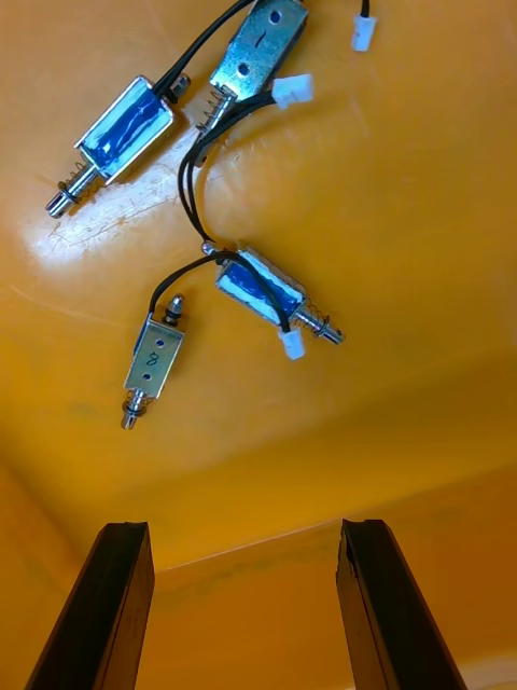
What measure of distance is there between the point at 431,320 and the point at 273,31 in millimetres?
108

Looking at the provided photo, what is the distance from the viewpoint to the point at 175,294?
152mm

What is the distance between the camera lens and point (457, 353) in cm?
16.3

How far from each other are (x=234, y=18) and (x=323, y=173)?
0.052 meters

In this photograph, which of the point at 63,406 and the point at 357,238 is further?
the point at 63,406

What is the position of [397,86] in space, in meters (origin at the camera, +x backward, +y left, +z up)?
(-0.129, -0.046, 0.076)

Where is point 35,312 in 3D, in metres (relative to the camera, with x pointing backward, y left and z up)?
(-0.163, 0.083, 0.009)

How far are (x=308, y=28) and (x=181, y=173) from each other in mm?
58

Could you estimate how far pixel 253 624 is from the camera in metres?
0.175

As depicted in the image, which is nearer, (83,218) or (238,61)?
(238,61)

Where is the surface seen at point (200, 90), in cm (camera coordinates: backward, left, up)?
(-13.2, 1.5, 7.7)

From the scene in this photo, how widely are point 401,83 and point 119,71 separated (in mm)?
88

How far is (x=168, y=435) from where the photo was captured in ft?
0.601

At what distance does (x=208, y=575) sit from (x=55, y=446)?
0.096m

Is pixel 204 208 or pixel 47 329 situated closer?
pixel 204 208

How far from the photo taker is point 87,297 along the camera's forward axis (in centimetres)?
16.0

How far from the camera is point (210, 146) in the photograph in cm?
13.3

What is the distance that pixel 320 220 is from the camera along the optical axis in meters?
0.146

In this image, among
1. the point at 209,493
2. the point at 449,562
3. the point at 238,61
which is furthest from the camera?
the point at 209,493

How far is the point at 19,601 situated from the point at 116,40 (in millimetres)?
222

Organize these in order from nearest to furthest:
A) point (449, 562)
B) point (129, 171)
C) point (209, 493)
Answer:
point (129, 171) < point (449, 562) < point (209, 493)

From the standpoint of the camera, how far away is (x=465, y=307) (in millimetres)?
155

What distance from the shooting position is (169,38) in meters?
0.127
